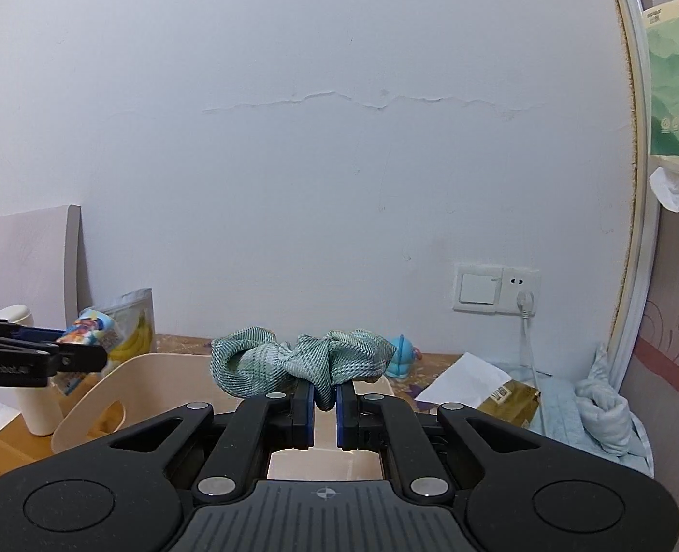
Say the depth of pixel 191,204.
63 centimeters
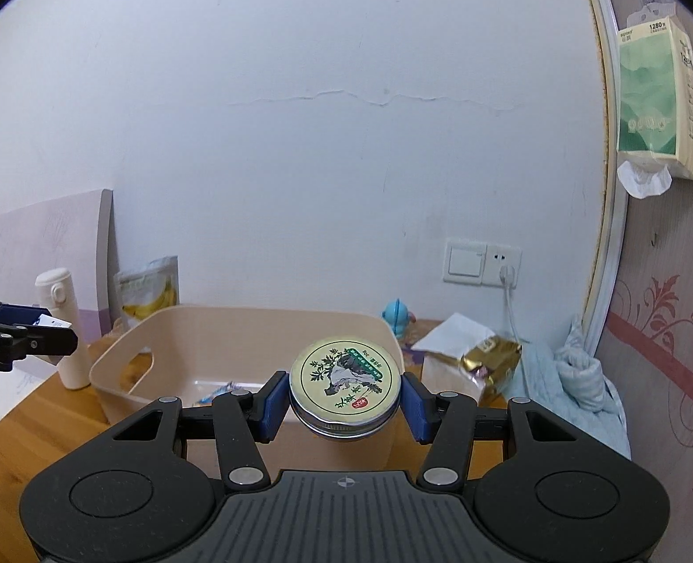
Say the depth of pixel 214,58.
55 centimeters
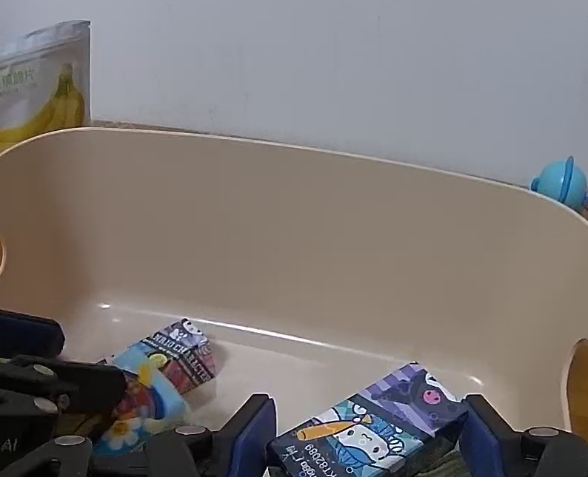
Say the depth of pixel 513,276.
25 centimeters
